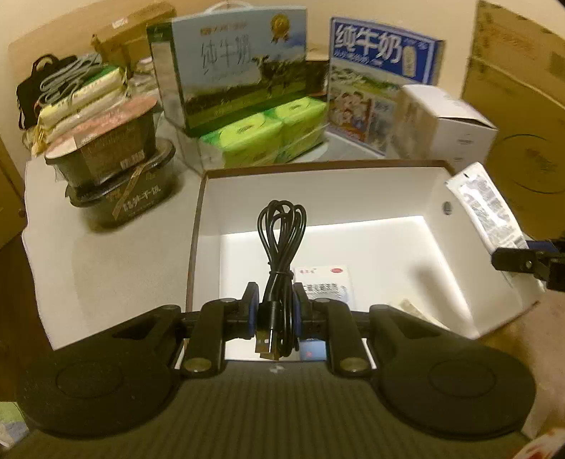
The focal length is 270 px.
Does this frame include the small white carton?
Yes.
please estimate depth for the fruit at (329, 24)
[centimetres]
This photo doesn't show any fruit.
